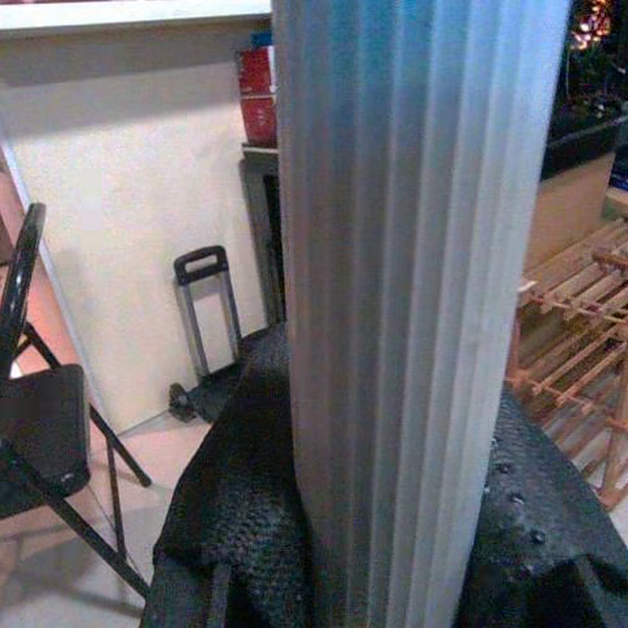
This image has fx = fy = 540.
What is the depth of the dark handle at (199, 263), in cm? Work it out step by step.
Real span ≈ 13.9 cm
Edges: (176, 272), (225, 255)
Apparent span = sqrt((225 - 176)^2 + (272 - 255)^2) = 52 px
Distance = focal length * real span / apparent span = 540 * 13.9 / 52 = 144.3 cm
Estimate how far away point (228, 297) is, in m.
1.464
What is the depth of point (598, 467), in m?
1.104
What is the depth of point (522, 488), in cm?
6.1
